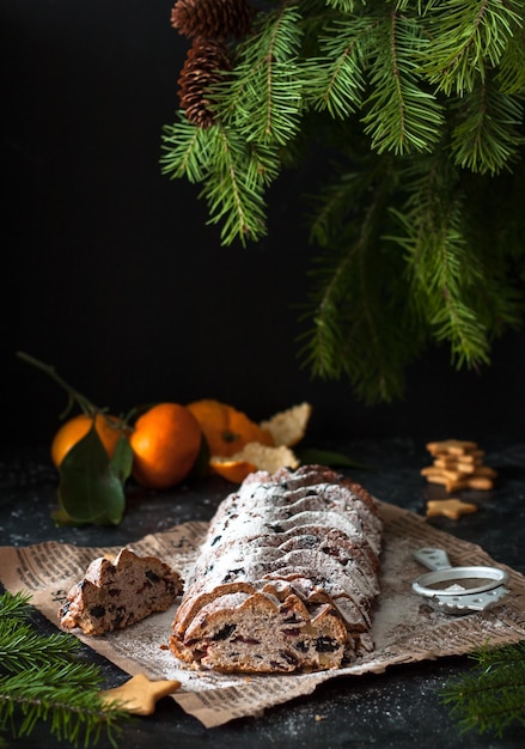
Question: does the mandarin orange seen at column 164, row 445 exceed 0.7 m in distance from the camera
A. Yes B. No
Answer: A

Question: Identify whichever of the spot at pixel column 463, row 534 and the spot at pixel column 128, row 287 lies farther from the camera.
A. the spot at pixel column 463, row 534 B. the spot at pixel column 128, row 287
Answer: B

Question: Q: distance between the orange peel seen at column 266, row 451 and the mandarin orange seen at column 164, row 445?
A. 0.08 m B. 0.04 m
Answer: A

Question: how far away is the spot at pixel column 151, row 220 from the spot at pixel column 319, row 412
A. 0.11 m B. 0.39 m C. 0.21 m D. 0.74 m
Answer: C

